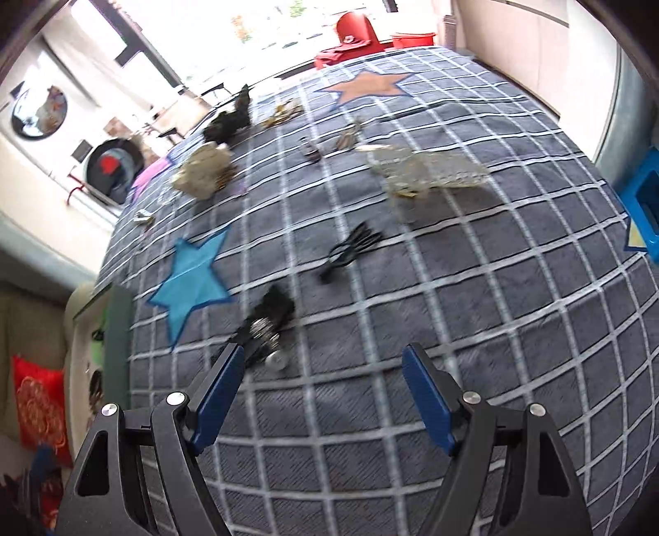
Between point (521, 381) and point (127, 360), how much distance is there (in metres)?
0.358

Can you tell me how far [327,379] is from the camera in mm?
144

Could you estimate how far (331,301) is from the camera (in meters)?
0.163

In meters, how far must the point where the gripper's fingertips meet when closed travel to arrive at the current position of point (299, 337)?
0.036

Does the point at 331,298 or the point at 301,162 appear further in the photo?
the point at 301,162

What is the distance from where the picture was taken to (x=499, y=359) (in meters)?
0.112

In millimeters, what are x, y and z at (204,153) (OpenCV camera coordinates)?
(-136, -147, 241)

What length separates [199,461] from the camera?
14.7 centimetres

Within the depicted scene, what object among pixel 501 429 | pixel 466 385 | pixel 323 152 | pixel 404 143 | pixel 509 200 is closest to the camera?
pixel 501 429

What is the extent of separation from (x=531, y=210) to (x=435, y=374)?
5.91 inches

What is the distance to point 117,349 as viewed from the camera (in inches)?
8.21

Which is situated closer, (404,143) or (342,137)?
(404,143)

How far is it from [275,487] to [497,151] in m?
0.312

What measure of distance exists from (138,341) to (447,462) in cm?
30.3

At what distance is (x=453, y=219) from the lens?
6.08 inches

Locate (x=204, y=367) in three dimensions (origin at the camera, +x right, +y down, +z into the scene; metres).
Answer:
(-0.094, 0.068, 0.178)

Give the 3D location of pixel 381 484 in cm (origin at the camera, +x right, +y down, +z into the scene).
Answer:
(3.3, 11.4, 10.6)

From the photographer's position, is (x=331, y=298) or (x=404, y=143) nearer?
(x=331, y=298)

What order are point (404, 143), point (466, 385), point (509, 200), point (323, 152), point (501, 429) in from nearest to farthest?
point (501, 429) < point (466, 385) < point (509, 200) < point (404, 143) < point (323, 152)

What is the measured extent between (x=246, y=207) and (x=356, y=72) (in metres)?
0.301

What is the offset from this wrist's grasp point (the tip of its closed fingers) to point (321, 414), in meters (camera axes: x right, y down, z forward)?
(-0.001, 0.042, 0.006)

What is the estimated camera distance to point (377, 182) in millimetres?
189

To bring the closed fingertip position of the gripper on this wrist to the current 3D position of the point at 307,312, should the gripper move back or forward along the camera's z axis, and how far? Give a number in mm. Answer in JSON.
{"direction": "forward", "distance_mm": 37}

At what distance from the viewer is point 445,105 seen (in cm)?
20.3

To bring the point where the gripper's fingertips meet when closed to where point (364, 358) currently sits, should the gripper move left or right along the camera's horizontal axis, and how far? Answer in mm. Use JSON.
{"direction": "right", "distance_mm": 23}

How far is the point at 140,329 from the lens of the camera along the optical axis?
0.755ft

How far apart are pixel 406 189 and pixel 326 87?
28.5 centimetres
